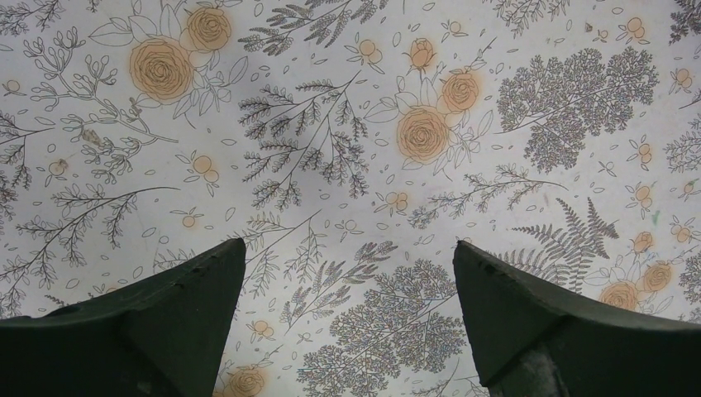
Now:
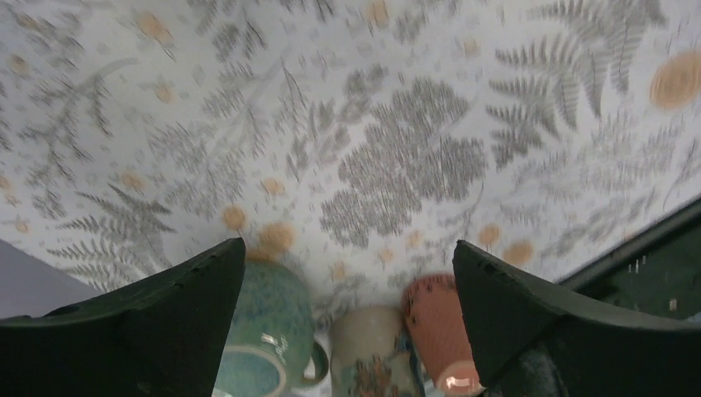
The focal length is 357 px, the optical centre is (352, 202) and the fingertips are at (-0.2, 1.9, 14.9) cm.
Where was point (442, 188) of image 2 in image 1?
[422, 359]
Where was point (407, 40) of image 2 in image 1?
[418, 228]
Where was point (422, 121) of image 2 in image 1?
[417, 295]
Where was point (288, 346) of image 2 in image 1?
out of view
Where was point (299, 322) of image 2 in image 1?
out of view
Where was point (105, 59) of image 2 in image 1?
[148, 181]
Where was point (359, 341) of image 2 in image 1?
out of view
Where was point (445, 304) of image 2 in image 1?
out of view
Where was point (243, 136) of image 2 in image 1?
[250, 275]
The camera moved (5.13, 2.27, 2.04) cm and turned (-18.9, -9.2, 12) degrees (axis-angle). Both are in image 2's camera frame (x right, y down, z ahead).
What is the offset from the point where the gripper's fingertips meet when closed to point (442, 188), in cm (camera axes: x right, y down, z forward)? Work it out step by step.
In image 1: (422, 359)
Lens distortion: small
With the camera's turn undone = (422, 359) rotated by (18.9, 9.2, -12) degrees = (495, 214)
Disparity in x = 495 - 442 = 53 px
Pixels from centre = 495 - 352 = 143 px
Depth = (focal length · move right - pixels from centre · move ahead) / disparity = (357 · 5.13 - 143 · 2.04) / 53 = (1831.41 - 291.72) / 53 = 1539.69 / 53 = 29.1 cm
Right of the camera = (x - centre x) · depth / focal length = (442 - 352) · 29.1 / 357 = 7.3 cm
Down from the camera = (y - centre y) · depth / focal length = (188 - 202) · 29.1 / 357 = -1.1 cm
Offset = (right, down, depth) - fingertips = (7.3, -1.1, 29.1) - (-0.2, 1.9, 14.9) = (7.5, -3.0, 14.2) cm
Would the fingertips close on that exact spot? no
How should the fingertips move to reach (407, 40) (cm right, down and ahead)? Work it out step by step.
In image 1: (418, 228)
Lens distortion: small
With the camera's turn undone = (418, 228) rotated by (18.9, 9.2, -12) degrees = (475, 85)
Disparity in x = 475 - 407 = 68 px
Pixels from centre = 475 - 352 = 123 px
Depth = (focal length · move right - pixels from centre · move ahead) / disparity = (357 · 5.13 - 123 · 2.04) / 68 = (1831.41 - 250.92) / 68 = 1580.49 / 68 = 23.2 cm
Right of the camera = (x - centre x) · depth / focal length = (407 - 352) · 23.2 / 357 = 3.6 cm
Down from the camera = (y - centre y) · depth / focal length = (40 - 202) · 23.2 / 357 = -10.5 cm
Offset = (right, down, depth) - fingertips = (3.6, -10.5, 23.2) - (-0.2, 1.9, 14.9) = (3.8, -12.4, 8.3) cm
Would the fingertips close on that exact spot? no
